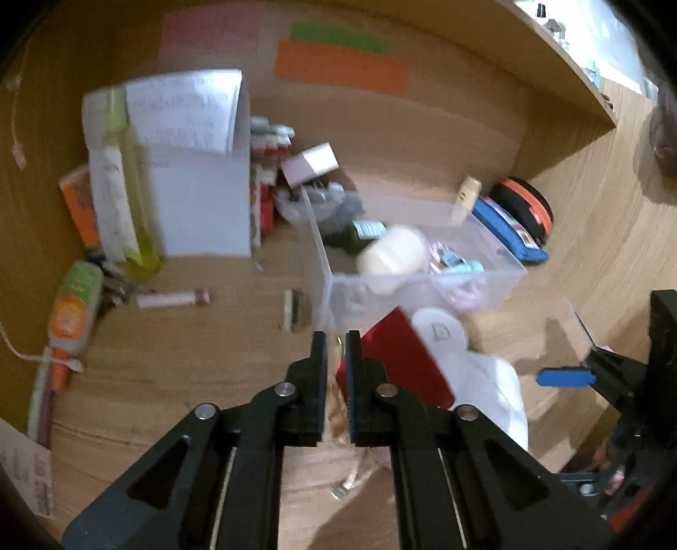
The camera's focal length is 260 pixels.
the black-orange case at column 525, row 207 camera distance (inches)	15.2
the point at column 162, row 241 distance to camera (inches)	10.5
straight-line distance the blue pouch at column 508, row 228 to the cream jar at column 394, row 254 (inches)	11.2
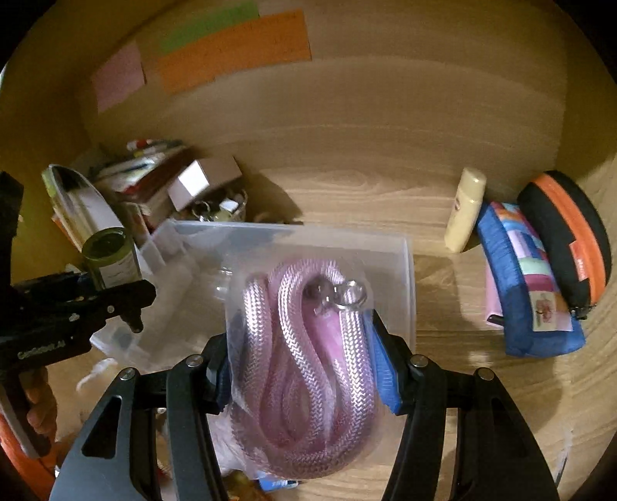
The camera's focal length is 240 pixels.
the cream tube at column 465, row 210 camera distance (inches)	8.1
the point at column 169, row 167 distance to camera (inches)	10.0
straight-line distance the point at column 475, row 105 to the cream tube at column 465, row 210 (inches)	4.7
